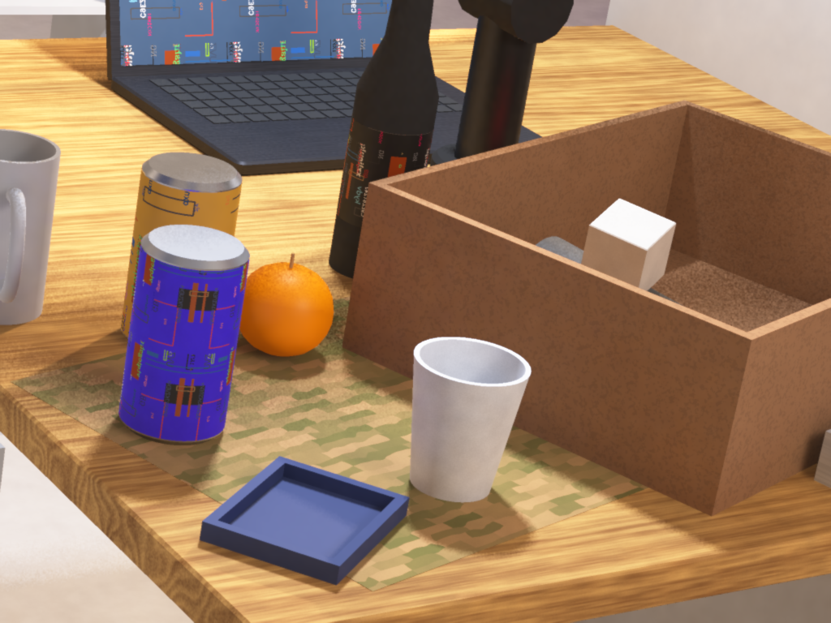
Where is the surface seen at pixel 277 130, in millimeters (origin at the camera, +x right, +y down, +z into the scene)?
(-115, -150, 2149)

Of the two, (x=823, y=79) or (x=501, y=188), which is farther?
(x=823, y=79)

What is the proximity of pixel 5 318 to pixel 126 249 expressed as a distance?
183 mm

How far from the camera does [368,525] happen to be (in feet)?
4.91

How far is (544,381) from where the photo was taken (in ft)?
5.48

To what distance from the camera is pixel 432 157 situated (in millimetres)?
2086

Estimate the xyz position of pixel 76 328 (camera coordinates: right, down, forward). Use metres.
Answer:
(-0.225, 0.011, 1.726)

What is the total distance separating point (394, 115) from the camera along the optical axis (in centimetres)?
184.6

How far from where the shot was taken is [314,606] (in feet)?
4.66

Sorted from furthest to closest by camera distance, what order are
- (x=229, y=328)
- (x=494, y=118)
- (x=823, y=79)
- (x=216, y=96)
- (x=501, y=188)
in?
(x=823, y=79) > (x=216, y=96) > (x=494, y=118) > (x=501, y=188) > (x=229, y=328)

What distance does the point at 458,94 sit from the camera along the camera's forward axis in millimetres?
2330

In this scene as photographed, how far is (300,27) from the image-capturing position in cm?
231.6

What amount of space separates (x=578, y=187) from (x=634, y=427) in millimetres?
341

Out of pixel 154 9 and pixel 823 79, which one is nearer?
pixel 154 9

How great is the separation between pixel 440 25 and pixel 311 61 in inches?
121.13

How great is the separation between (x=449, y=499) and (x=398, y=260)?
0.21 metres

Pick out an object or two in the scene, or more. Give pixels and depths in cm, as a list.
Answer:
- cup (462, 414): 154.2 cm
- can (183, 334): 155.0 cm

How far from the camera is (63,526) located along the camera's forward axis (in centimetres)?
304.2
